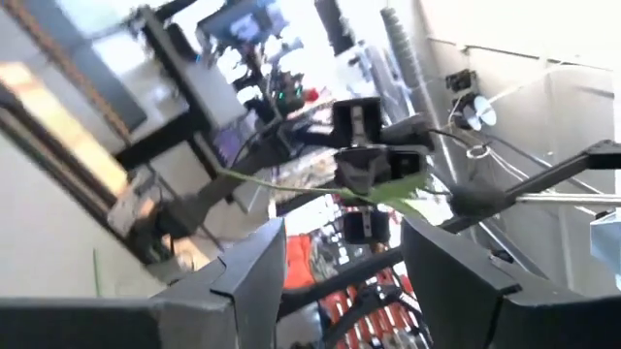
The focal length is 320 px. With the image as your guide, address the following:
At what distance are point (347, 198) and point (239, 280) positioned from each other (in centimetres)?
29.8

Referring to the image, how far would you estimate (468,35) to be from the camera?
3481 millimetres

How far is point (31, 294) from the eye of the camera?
441mm

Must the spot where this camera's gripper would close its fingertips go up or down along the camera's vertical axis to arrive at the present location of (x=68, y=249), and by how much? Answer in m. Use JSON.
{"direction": "down", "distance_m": 0.101}

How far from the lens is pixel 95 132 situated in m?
1.982

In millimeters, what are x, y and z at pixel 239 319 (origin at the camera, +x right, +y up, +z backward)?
(-15, -28, -62)

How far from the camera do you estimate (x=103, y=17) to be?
274.3 cm

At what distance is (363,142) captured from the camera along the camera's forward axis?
0.386m

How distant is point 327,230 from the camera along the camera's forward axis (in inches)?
133.17

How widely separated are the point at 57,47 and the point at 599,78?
3829 mm

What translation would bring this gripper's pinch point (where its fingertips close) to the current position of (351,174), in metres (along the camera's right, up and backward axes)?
(0.033, 0.023, -0.243)

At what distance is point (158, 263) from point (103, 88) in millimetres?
2162

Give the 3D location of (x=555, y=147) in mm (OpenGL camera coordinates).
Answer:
(2364, 292, -3037)

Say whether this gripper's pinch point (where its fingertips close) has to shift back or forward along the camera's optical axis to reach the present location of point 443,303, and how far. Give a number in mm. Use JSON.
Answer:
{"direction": "back", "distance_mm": 33}

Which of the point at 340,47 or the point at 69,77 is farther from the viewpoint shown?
the point at 340,47

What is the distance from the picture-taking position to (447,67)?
4136 millimetres

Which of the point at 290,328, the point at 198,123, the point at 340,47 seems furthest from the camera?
the point at 340,47

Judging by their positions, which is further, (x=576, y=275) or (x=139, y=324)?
(x=576, y=275)

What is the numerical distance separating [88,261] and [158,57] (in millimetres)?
751

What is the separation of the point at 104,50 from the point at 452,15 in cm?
355.7

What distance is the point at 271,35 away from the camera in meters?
1.544

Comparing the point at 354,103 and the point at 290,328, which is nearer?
the point at 354,103

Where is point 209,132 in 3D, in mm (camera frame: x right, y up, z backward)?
(-373, 163, -1128)

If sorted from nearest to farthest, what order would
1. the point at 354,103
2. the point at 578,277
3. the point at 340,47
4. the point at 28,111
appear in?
the point at 354,103 → the point at 28,111 → the point at 578,277 → the point at 340,47

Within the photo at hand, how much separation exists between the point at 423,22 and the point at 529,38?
1608 millimetres

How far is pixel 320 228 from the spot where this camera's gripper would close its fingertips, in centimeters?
331.4

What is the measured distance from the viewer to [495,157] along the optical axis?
393.9cm
